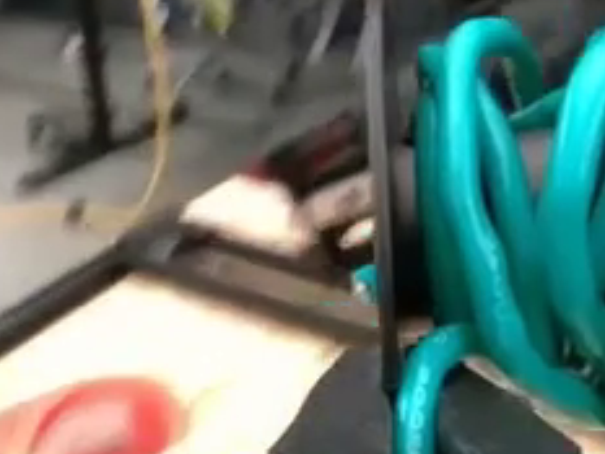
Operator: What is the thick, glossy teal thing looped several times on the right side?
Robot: A coiled hose or cable
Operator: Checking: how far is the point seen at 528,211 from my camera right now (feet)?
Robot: around 0.3 feet
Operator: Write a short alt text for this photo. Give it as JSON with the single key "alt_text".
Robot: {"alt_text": "Blurry close-up with loops of teal hose or cable on the right, a dark frame, and a bright surface at the lower left"}
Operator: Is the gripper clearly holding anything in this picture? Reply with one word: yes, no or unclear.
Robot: Unclear
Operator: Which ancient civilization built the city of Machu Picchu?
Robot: Machu Picchu was built by the Inca in the 15th century.
